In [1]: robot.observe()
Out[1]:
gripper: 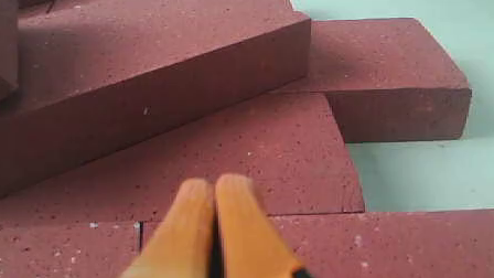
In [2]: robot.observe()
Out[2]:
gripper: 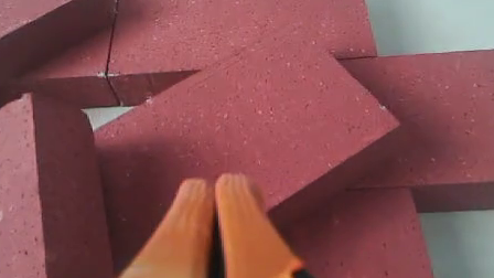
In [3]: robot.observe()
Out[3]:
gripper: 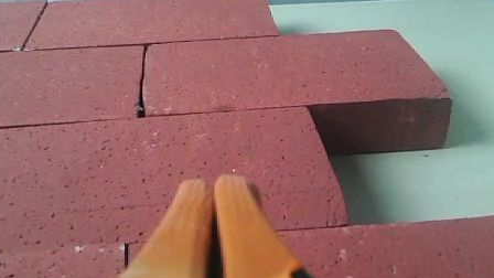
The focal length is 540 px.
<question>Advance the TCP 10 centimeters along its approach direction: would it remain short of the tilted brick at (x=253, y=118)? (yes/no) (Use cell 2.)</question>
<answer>yes</answer>
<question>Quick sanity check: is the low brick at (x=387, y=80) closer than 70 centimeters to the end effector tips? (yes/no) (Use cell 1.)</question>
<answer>yes</answer>
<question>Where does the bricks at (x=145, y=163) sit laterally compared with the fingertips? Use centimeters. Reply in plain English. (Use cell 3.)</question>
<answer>Around 4.5 centimeters left.</answer>
